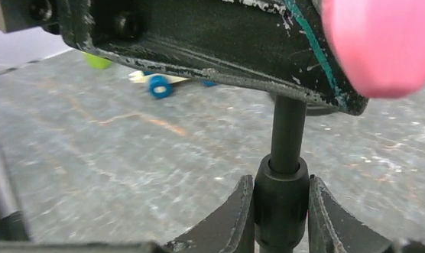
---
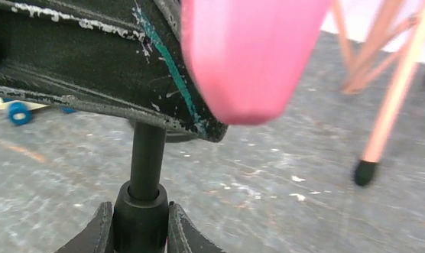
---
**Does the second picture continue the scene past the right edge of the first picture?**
yes

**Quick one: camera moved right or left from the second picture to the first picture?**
left

